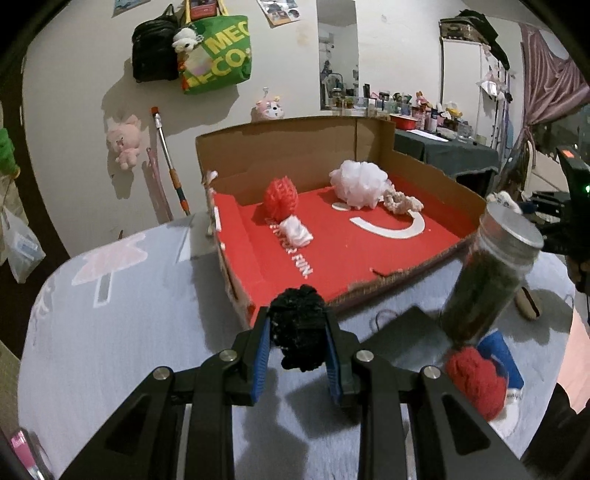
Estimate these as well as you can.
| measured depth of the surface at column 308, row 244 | 27.9 cm |
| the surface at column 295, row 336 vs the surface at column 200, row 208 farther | the surface at column 200, row 208 |
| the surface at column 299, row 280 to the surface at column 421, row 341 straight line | 14.4 cm |
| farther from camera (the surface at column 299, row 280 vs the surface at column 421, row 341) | the surface at column 299, row 280 |
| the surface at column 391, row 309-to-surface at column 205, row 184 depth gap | 8.4 cm |
